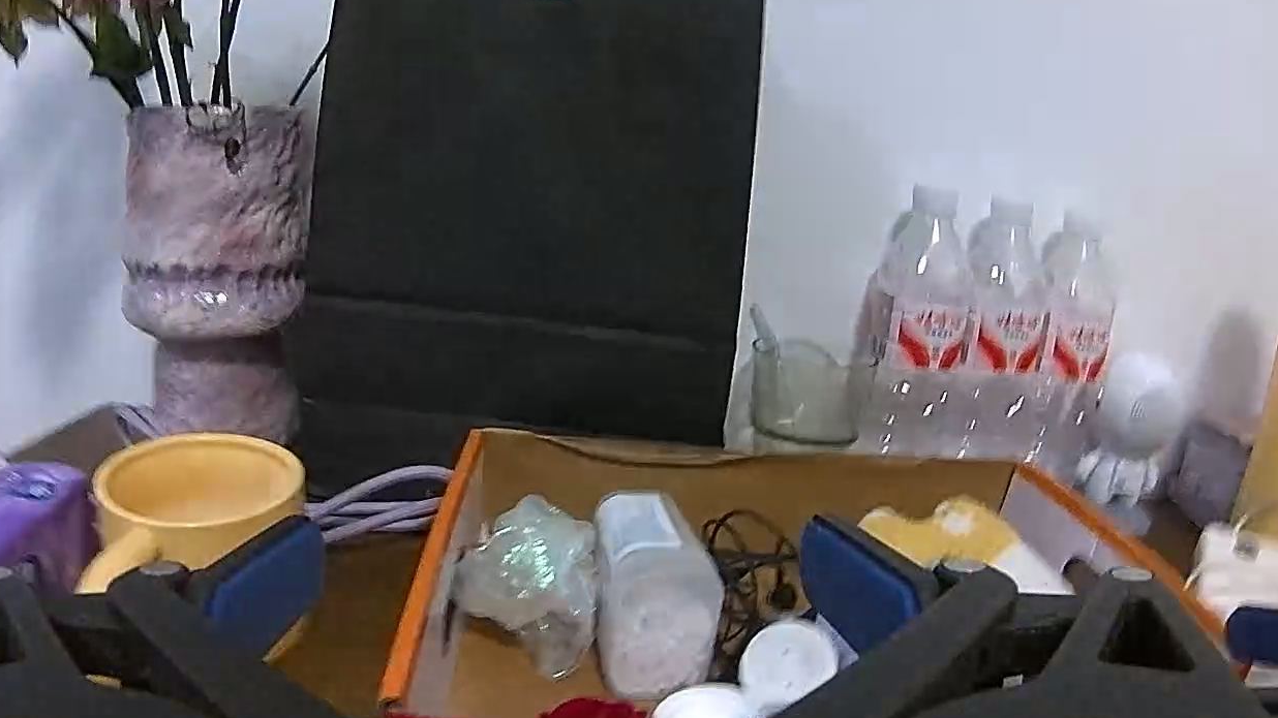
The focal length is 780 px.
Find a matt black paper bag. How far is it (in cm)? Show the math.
Location: (538, 210)
Opposite edges: (309, 222), (746, 243)
Apparent size = √((746 - 309)² + (243 - 222)²) = 438 px
Physical size ≈ 25.1 cm
Depth = focal length · physical size / apparent size = 780 · 25.1 / 438 = 44.7 cm
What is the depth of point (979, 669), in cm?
7.6
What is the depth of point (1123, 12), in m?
0.449
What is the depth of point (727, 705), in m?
0.269
